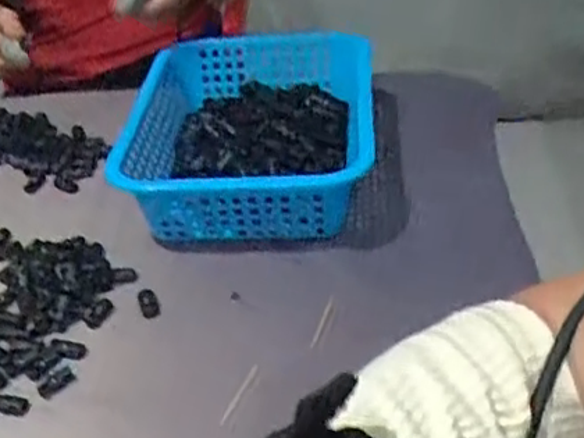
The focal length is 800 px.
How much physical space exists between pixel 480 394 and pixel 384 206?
414 millimetres

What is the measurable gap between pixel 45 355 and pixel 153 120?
0.935 feet

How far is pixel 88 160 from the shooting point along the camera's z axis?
82.3 centimetres

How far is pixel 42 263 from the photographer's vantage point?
2.165ft

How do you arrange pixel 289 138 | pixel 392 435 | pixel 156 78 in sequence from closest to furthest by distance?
pixel 392 435
pixel 289 138
pixel 156 78

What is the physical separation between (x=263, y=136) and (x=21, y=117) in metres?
0.320

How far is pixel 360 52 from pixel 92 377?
410 mm

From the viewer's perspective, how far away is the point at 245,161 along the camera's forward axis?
0.747 meters

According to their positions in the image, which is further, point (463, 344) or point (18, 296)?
point (18, 296)

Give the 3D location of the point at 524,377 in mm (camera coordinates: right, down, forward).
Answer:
(76, 52, 263)

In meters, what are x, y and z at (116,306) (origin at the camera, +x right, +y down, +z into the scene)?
(-0.140, 0.070, 0.628)

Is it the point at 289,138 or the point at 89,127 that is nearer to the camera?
the point at 289,138

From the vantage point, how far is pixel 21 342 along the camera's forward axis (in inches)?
23.53

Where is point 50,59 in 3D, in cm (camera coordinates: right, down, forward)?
(-36.7, -24.4, 121.2)

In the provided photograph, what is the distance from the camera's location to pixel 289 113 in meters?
0.752

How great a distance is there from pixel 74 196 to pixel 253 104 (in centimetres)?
20.0

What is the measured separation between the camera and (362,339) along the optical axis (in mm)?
683

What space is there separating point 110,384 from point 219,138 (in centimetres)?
28.3

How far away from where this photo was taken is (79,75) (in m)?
1.212

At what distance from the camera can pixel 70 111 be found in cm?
89.2

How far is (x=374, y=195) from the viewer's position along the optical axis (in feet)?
2.136

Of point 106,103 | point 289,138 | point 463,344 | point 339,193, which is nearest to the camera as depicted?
point 463,344

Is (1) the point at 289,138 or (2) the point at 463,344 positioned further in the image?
(1) the point at 289,138
